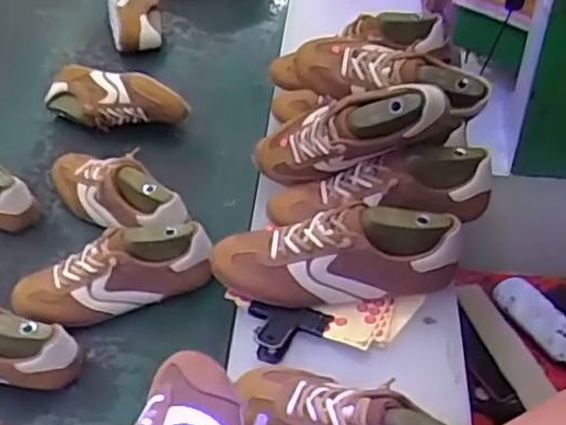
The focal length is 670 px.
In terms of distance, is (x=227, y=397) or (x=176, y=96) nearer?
(x=227, y=397)

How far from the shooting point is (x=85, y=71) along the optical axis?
1083 mm

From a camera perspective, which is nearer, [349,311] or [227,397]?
[227,397]

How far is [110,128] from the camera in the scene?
108.7 cm

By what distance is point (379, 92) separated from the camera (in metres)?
0.782

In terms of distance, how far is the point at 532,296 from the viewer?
41.37 inches

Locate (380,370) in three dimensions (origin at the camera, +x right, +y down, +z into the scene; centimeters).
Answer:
(10.2, 16.5, 69.9)

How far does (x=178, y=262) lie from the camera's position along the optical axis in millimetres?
818

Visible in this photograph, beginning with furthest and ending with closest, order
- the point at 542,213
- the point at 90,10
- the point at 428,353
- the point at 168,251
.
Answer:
the point at 90,10 > the point at 542,213 > the point at 168,251 > the point at 428,353

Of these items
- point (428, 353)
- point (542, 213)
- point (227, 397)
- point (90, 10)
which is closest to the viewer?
point (227, 397)

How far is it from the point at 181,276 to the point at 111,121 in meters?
0.367

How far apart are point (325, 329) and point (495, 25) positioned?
24.57 inches

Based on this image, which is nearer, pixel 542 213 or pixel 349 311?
pixel 349 311

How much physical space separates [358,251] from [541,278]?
21.22 inches

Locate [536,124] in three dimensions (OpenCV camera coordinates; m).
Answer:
(0.367, -0.127, 0.965)

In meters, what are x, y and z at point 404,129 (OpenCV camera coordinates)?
(0.136, -0.092, 0.749)

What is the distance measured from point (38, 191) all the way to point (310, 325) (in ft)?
1.705

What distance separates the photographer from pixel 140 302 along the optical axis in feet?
2.730

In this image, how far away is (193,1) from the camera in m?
1.386

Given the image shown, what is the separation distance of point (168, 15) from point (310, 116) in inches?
25.07

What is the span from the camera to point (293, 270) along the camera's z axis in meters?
0.732

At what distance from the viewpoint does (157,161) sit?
1.080 m

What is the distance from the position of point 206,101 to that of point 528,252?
0.567 metres
